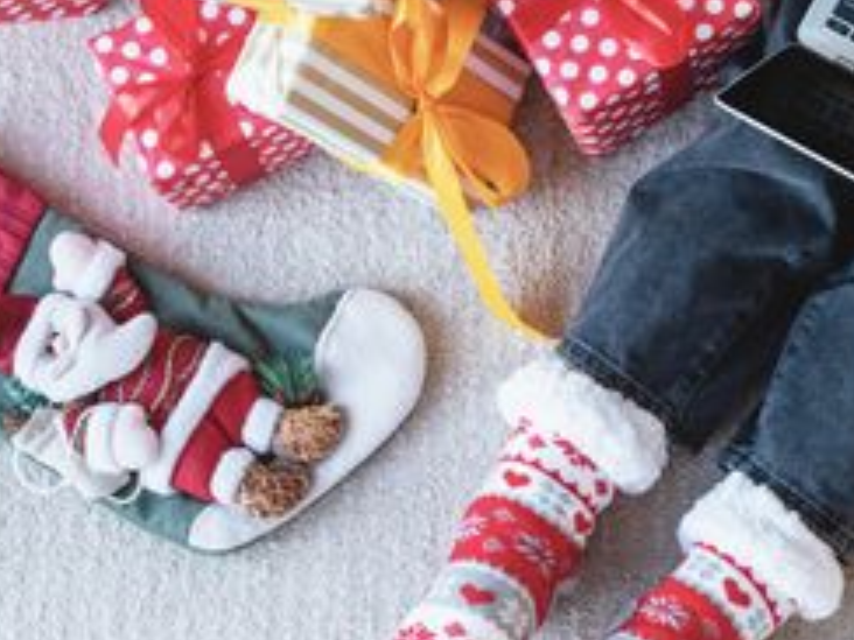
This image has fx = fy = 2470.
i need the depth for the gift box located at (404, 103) Roughly 1.771 m from the viewpoint.
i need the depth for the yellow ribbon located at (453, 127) Roughly 1.793 m from the viewpoint.
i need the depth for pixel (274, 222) Roughly 1.905 m from the viewpoint.
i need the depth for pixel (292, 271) Roughly 1.901 m from the viewpoint.
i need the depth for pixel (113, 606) Roughly 1.862 m from the viewpoint.
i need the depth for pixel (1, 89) Roughly 1.922 m from the viewpoint.
